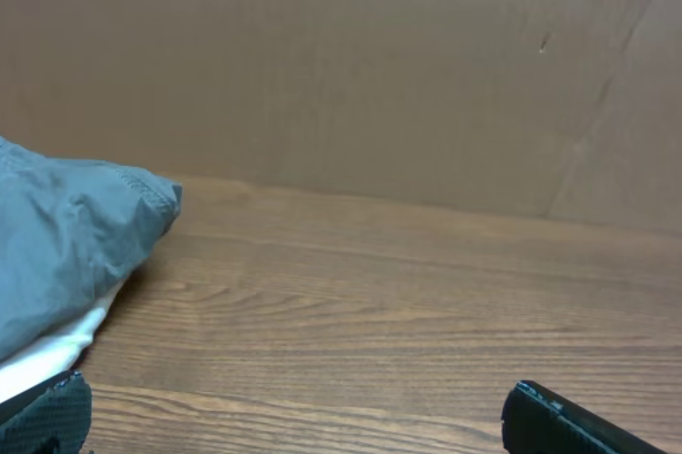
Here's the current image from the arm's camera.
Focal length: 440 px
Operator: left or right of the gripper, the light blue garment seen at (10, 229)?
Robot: left
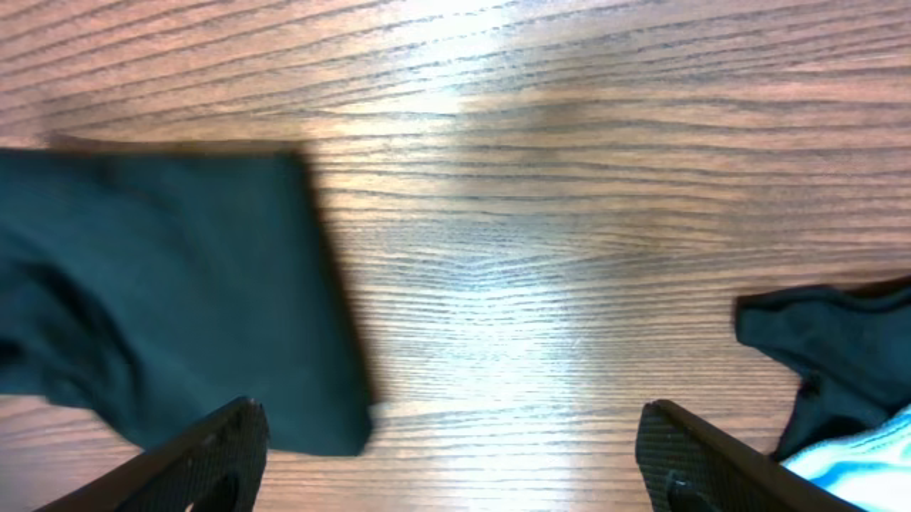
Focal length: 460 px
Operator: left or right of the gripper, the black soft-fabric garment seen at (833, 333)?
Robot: right
